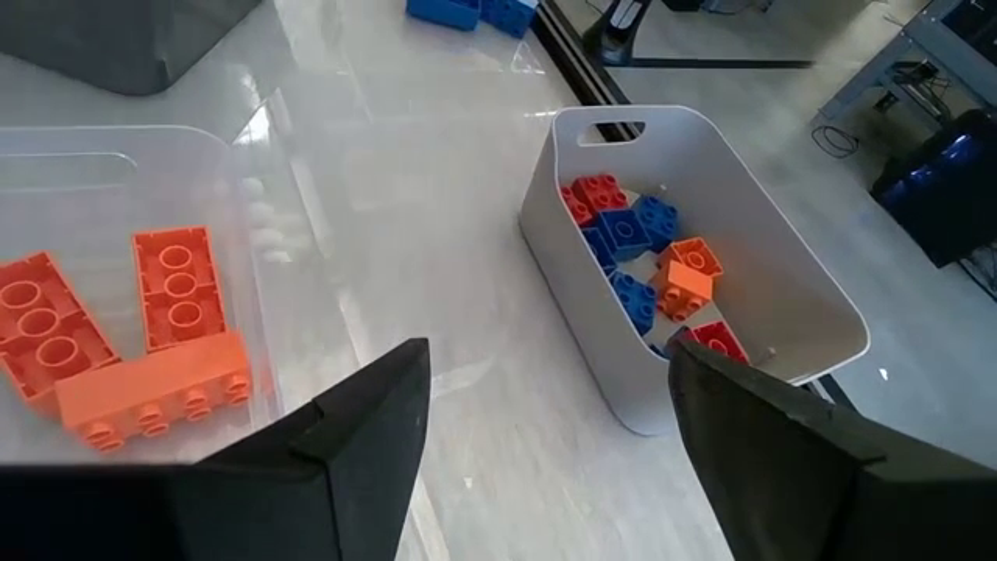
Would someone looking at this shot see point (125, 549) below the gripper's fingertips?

yes

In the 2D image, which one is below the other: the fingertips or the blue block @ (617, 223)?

the fingertips

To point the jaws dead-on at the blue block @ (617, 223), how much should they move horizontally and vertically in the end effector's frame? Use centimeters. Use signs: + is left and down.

[-7.1, +3.1]

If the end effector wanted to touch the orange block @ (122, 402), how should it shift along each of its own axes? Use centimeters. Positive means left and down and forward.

[+14.9, +5.2, +6.1]

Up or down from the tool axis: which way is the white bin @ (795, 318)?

down

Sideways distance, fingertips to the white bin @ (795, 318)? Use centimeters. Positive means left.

-17.8

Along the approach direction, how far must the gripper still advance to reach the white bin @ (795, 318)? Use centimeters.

19.6

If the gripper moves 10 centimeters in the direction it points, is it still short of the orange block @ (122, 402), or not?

no

